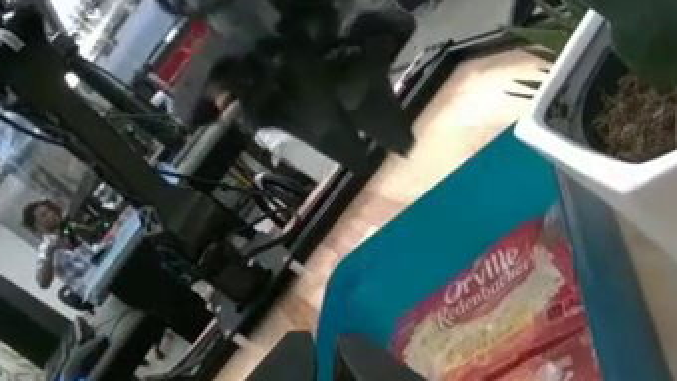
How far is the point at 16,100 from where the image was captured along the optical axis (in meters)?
0.615

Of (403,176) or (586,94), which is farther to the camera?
(403,176)

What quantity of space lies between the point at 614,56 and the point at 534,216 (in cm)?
21.9

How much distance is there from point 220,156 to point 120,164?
22.09 inches

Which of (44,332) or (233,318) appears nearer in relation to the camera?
(233,318)

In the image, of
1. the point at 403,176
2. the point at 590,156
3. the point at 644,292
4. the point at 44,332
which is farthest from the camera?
the point at 44,332

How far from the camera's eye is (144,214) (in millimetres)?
712

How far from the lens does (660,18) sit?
180mm

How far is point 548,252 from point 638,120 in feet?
0.657

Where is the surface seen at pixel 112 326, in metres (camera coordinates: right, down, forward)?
(-0.440, 0.263, 1.199)

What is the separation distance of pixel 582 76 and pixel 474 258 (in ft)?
0.795

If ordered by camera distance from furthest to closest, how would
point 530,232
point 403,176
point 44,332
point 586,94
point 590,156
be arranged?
point 44,332
point 403,176
point 530,232
point 586,94
point 590,156

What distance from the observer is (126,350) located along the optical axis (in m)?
1.114

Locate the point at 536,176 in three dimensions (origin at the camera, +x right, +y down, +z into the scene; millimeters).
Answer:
(119, -7, 412)

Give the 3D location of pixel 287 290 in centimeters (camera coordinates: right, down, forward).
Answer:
(-6.1, 11.7, 74.9)

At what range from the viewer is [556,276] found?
1.201 feet

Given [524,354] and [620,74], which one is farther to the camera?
[524,354]

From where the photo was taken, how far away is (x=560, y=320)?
1.123ft

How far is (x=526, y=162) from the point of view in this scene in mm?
409

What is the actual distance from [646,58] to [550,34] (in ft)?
0.562

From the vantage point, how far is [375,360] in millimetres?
89

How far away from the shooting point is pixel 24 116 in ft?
2.071

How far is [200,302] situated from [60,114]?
0.606 m
